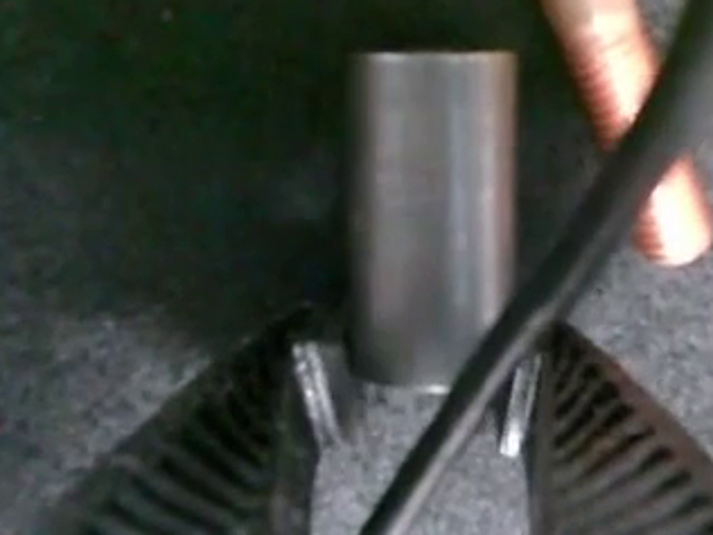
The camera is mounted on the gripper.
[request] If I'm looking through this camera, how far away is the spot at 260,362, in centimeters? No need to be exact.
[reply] ~12 centimeters.
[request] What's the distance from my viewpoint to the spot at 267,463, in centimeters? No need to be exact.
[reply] ~10 centimeters.
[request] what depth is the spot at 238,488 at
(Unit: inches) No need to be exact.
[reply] ~4 inches.
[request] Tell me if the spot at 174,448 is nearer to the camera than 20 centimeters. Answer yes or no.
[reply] Yes.
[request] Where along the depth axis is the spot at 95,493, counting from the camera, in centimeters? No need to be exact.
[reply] ~10 centimeters.
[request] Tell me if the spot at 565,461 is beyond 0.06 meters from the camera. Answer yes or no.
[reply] Yes.
